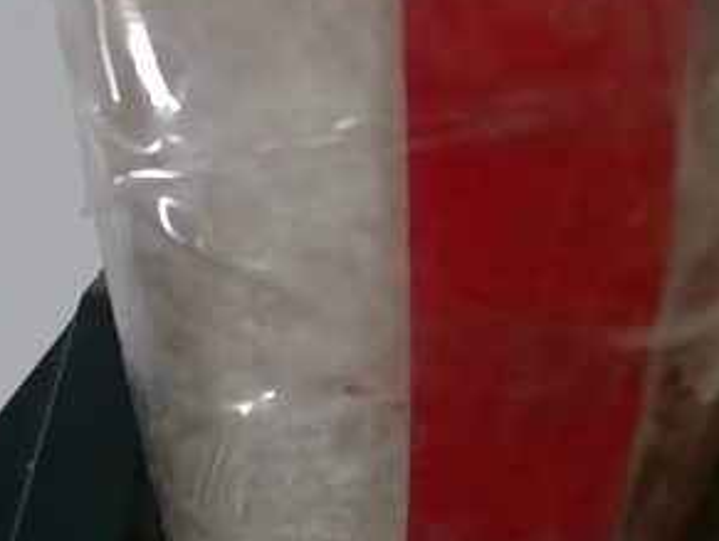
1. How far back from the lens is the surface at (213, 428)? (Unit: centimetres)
The camera is 6.7cm from the surface at (213, 428).
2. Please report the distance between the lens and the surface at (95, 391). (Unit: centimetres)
I'd say 7.0cm.
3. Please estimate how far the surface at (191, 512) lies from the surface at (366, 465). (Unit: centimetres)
Around 1.3cm, point to point.
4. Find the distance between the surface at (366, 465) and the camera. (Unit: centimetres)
Estimated at 6.6cm.
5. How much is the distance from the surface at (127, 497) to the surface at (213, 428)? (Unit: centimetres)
Around 0.7cm, point to point.
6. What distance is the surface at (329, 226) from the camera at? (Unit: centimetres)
6.2cm from the camera.
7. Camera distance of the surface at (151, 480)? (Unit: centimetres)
Roughly 6.9cm.
